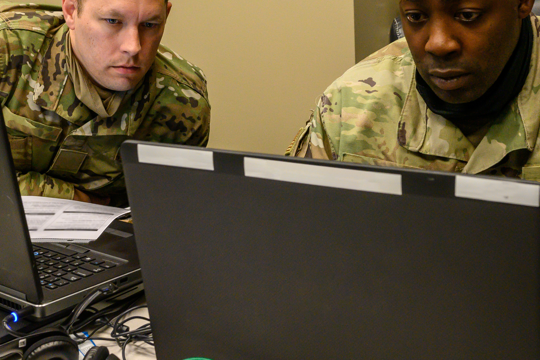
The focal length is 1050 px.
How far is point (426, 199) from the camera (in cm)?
102.2
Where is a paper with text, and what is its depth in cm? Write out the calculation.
Position in the image: (67, 219)
Opposite edges: (25, 217), (128, 212)
Size in pixels = √((128 - 25)² + (217 - 212)²) = 103 px
Real size ≈ 16.1 cm
Depth = focal length · real size / size in pixels = 1050 · 16.1 / 103 = 164.1 cm
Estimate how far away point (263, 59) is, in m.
2.37
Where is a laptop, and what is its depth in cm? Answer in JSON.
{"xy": [336, 258], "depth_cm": 107.1}
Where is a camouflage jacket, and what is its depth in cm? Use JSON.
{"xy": [54, 104], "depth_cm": 195.6}
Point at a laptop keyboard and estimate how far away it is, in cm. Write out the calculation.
Position in the image: (66, 266)
Opposite edges: (36, 266), (116, 266)
Size in pixels = 116 - 36 = 80 px
Real size ≈ 11.3 cm
Depth = focal length · real size / size in pixels = 1050 · 11.3 / 80 = 148.3 cm
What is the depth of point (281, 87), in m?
2.36
